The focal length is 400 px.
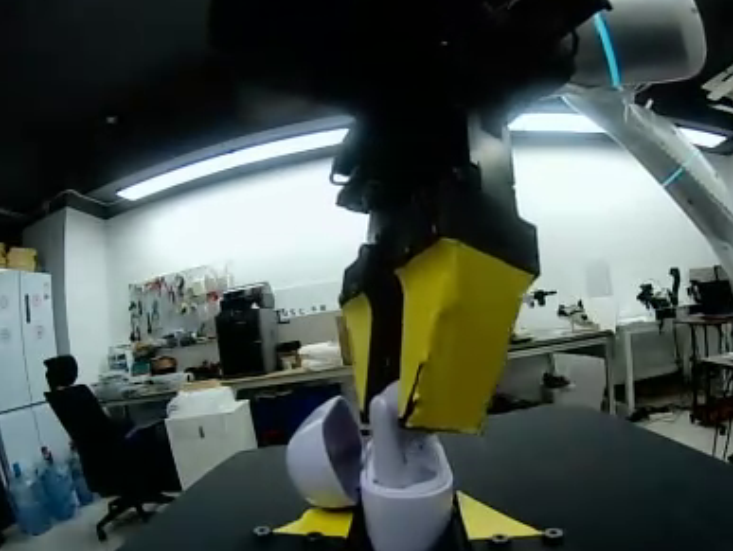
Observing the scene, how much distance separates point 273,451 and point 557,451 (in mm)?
498

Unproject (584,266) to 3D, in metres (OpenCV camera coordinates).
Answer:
(1.672, -0.126, 2.785)

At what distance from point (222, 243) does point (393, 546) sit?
3.54 metres

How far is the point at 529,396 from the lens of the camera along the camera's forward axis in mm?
2907

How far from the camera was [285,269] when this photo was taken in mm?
3247

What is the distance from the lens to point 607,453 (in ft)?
1.31

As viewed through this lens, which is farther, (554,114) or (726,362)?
(554,114)

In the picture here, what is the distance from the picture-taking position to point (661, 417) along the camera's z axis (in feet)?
7.33

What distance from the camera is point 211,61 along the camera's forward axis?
274.5 centimetres

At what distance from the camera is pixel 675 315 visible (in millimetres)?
2300

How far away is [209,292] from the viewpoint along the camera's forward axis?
327.0cm

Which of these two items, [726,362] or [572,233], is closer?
[726,362]

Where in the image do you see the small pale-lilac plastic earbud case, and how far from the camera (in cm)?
(406, 512), 7.7 cm

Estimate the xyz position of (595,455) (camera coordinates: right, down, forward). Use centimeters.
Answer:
(28.6, 21.8, 40.3)

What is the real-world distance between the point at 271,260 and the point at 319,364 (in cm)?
107.7

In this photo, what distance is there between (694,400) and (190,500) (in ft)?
9.76

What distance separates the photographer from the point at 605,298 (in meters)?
2.44

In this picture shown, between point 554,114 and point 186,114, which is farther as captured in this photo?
point 186,114
